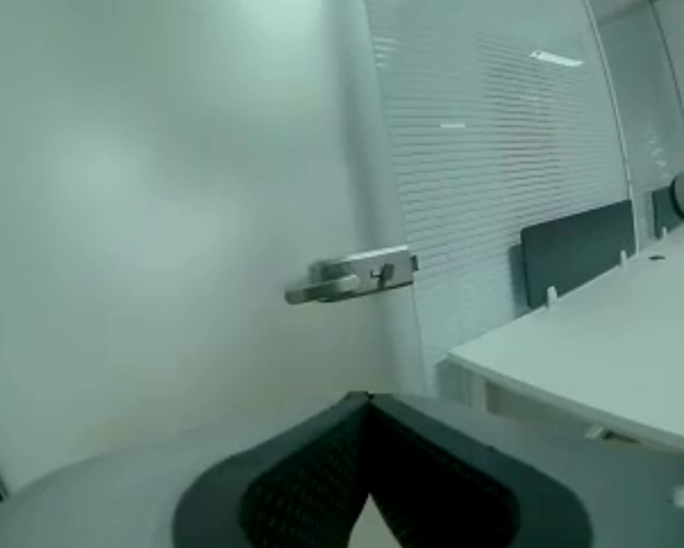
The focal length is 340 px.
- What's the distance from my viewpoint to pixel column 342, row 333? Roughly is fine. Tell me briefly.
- In this image, the depth of pixel column 342, row 333 is roughly 0.72 metres.
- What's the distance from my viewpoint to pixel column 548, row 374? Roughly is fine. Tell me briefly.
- In this image, the depth of pixel column 548, row 374 is roughly 0.59 metres.
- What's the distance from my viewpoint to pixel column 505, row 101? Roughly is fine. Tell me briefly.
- In this image, the depth of pixel column 505, row 101 is roughly 0.85 metres.
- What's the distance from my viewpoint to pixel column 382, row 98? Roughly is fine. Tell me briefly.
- In this image, the depth of pixel column 382, row 98 is roughly 0.69 metres.
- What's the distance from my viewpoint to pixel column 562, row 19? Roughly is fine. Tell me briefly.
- In this image, the depth of pixel column 562, row 19 is roughly 0.95 metres.
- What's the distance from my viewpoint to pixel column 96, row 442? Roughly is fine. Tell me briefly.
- In this image, the depth of pixel column 96, row 442 is roughly 0.54 metres.
